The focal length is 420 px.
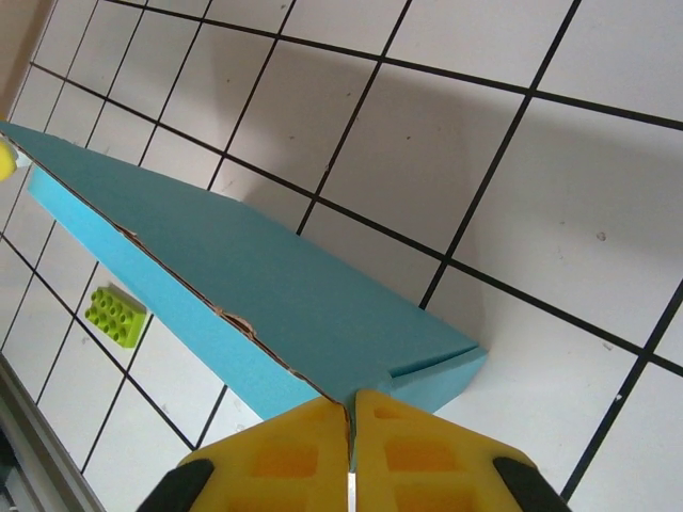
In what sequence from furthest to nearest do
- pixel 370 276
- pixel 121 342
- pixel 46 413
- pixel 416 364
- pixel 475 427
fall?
pixel 46 413
pixel 121 342
pixel 370 276
pixel 475 427
pixel 416 364

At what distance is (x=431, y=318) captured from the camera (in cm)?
22.4

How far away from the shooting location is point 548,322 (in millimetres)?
204

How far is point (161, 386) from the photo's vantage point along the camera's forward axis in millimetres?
326

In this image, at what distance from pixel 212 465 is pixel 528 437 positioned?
0.184m

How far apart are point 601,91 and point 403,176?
4.26 inches

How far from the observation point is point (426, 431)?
0.234 feet

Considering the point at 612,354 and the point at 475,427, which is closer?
the point at 612,354

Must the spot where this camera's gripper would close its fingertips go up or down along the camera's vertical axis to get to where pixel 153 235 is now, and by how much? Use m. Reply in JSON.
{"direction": "up", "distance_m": 0.043}

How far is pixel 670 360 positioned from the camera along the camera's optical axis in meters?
0.179

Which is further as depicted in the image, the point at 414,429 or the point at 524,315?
the point at 524,315

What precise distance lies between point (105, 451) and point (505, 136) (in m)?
0.384

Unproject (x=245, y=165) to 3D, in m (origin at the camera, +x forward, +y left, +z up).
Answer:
(0.320, 0.072, 0.072)

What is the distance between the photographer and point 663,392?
17.8 centimetres

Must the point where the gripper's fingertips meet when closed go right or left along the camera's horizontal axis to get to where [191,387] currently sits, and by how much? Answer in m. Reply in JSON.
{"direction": "left", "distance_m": 0.113}

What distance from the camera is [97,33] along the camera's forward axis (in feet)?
1.521

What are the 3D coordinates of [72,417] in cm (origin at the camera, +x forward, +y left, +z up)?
(37.8, 24.4, -14.2)

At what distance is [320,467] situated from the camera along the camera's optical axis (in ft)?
0.203

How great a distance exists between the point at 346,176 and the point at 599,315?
0.162 metres

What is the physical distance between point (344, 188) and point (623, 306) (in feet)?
0.545

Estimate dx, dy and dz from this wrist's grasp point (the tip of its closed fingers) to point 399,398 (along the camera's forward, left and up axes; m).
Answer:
(0.023, -0.014, -0.004)

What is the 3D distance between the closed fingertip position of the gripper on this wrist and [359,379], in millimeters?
10

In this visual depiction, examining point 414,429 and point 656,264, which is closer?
point 414,429

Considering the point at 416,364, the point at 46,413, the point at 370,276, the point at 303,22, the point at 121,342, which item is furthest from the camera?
the point at 46,413

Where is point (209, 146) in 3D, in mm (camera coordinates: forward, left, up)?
(344, 108, 93)

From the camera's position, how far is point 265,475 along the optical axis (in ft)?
0.230

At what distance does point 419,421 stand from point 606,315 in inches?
6.30
